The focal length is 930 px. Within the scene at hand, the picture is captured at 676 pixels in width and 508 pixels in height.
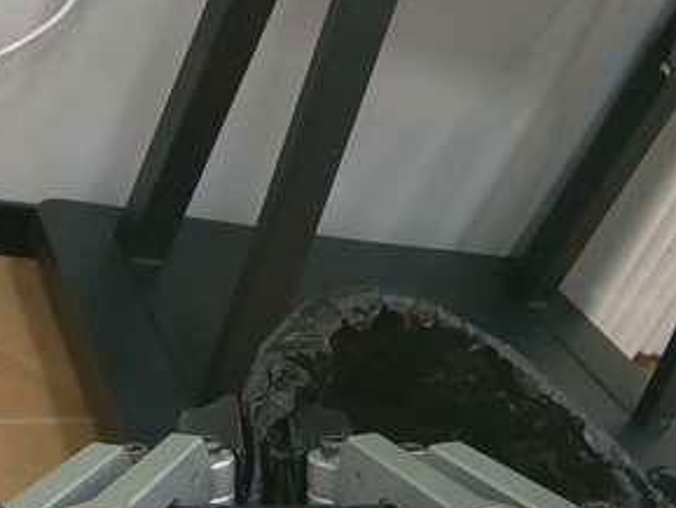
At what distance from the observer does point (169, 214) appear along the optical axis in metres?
0.815

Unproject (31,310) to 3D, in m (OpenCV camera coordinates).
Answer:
(-0.289, 0.053, 0.844)

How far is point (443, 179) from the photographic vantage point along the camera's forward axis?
1.160 meters

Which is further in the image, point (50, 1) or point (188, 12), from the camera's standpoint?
point (188, 12)

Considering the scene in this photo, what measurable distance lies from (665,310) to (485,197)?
0.884 ft

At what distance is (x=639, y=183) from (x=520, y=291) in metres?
0.186

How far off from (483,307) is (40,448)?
0.550 meters

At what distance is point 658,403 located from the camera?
0.994 meters

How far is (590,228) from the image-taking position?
1.108 metres

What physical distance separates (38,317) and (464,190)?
0.578 meters

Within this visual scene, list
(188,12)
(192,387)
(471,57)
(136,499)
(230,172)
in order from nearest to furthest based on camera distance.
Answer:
(136,499) < (192,387) < (188,12) < (230,172) < (471,57)

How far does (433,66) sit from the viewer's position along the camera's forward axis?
1042 millimetres

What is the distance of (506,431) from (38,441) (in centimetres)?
50.4

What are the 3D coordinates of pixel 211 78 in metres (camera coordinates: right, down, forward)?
(-0.105, -0.145, 0.753)

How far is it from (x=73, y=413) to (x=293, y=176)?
294mm

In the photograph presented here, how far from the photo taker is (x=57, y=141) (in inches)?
33.63

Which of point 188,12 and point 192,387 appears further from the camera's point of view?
point 188,12

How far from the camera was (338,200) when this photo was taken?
3.576ft

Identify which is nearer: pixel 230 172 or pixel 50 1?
pixel 50 1

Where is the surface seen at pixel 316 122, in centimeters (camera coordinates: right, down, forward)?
(-1.5, -8.9, 62.4)

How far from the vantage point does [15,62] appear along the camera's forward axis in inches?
30.93

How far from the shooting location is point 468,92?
1.093 metres

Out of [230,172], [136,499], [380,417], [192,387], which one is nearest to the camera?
[136,499]
